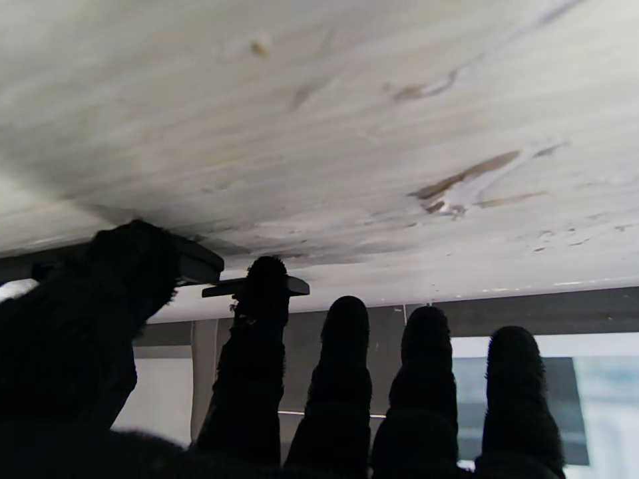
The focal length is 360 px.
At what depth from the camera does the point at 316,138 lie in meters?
0.064

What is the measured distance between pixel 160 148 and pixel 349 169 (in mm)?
37

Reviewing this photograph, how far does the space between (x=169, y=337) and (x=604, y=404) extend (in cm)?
66.9

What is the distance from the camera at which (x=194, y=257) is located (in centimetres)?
11.3

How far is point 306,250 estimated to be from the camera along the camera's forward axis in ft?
0.450

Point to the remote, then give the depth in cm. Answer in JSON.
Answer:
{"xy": [198, 261], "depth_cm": 11.4}

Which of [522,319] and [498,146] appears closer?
[498,146]

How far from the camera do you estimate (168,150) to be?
0.065m

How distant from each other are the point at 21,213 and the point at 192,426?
25.20 inches

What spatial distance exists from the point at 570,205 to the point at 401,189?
5.6cm

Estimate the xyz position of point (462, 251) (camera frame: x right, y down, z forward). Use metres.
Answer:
(0.058, 0.005, 0.150)

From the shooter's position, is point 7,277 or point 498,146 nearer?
point 498,146

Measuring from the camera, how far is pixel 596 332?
457mm

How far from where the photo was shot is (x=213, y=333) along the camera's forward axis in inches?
24.93

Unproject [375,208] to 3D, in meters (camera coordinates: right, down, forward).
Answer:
(0.015, -0.008, 0.100)

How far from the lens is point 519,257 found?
0.173m

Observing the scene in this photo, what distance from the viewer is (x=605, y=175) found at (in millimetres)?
87

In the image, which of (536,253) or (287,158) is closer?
(287,158)
